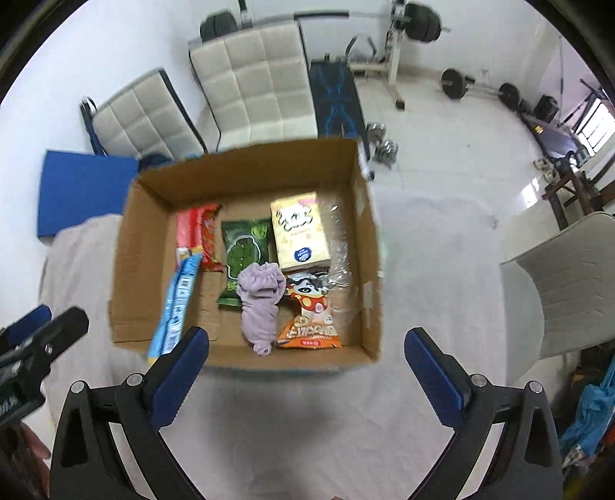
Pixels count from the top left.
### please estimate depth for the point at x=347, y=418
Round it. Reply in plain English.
I'd say 27 centimetres.

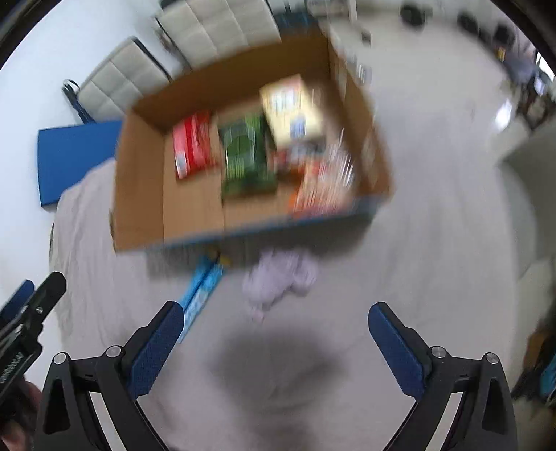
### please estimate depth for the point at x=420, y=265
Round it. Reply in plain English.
I'd say 25 centimetres.

